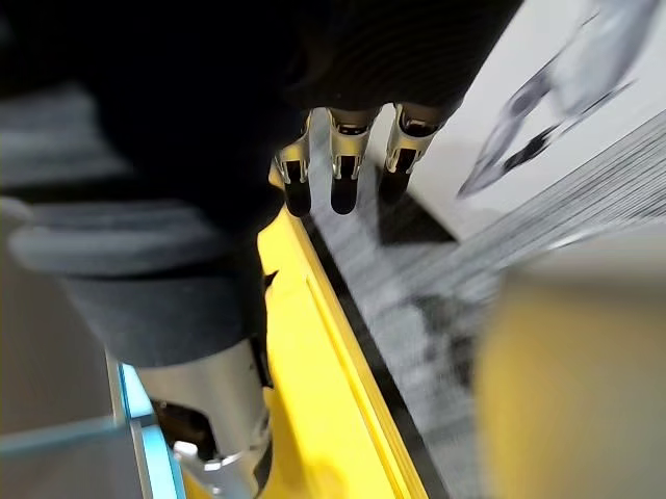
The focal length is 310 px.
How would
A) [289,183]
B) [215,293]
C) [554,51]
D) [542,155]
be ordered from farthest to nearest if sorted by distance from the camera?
[542,155] → [554,51] → [289,183] → [215,293]

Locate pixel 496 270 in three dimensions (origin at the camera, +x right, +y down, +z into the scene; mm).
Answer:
(297, 13, 532)

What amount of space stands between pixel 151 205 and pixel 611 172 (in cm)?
62.3

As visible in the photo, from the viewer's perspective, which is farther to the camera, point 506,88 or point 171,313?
point 506,88

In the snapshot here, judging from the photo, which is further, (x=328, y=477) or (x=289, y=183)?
(x=328, y=477)

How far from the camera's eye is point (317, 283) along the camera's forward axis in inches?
19.75

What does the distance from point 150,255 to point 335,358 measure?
1.419 ft

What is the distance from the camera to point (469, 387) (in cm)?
53.7

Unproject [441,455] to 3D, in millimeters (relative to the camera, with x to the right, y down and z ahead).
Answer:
(210, 341, 551)

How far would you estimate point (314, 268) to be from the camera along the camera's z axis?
0.53 meters

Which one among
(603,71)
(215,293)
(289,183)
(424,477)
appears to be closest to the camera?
(215,293)

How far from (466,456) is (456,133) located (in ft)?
1.71

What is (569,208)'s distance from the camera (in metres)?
0.48

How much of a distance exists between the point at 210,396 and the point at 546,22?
1.051 feet

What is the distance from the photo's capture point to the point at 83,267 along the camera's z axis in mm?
53

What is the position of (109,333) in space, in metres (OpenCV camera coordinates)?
(-0.042, 0.014, 0.062)

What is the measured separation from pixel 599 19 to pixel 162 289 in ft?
1.20

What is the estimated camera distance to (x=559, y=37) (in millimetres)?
240

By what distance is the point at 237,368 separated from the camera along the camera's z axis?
72 mm

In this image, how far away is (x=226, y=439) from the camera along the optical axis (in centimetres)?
7.6

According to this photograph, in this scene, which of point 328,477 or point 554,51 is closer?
point 554,51

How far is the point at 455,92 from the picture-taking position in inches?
2.81
